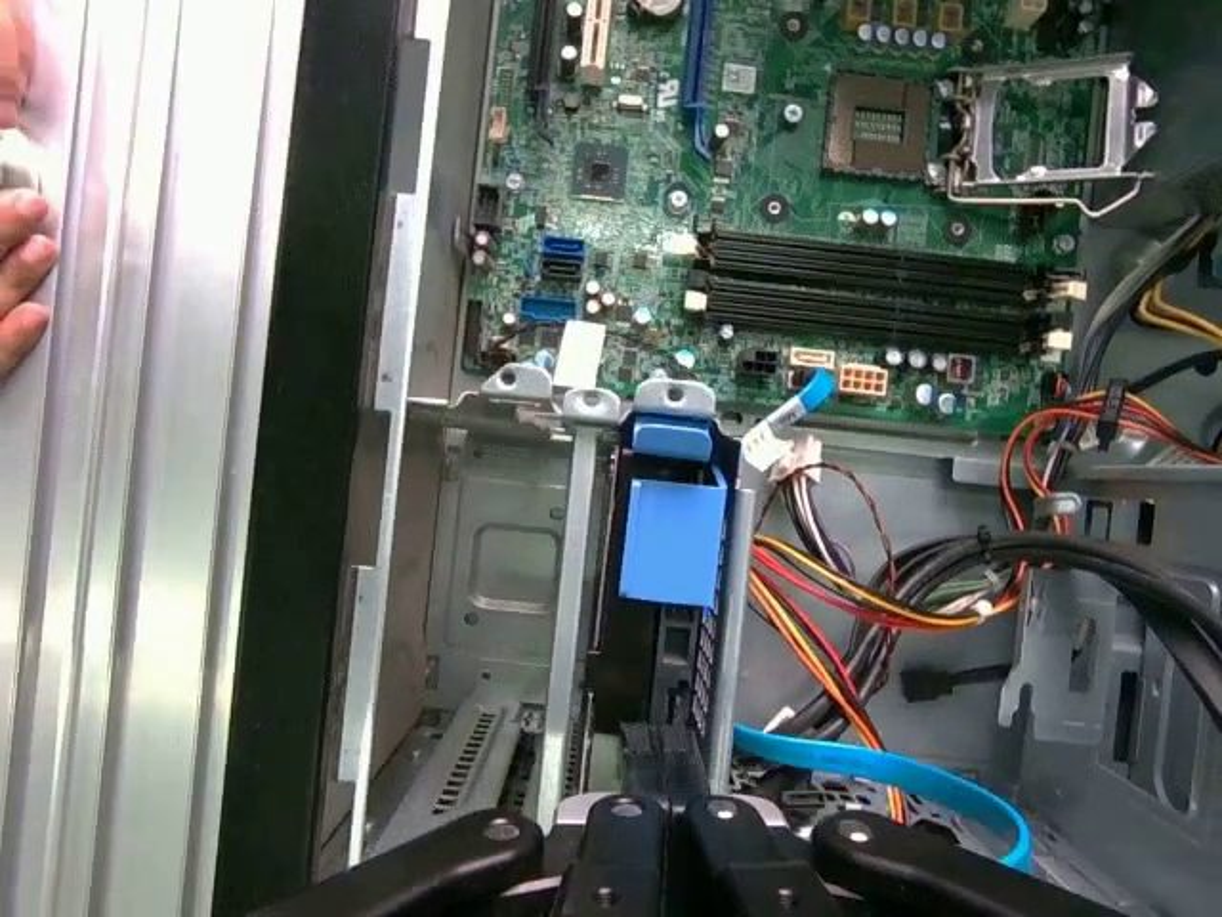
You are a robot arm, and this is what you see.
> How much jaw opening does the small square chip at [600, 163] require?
2.2 cm
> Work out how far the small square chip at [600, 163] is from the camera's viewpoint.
30.3 cm
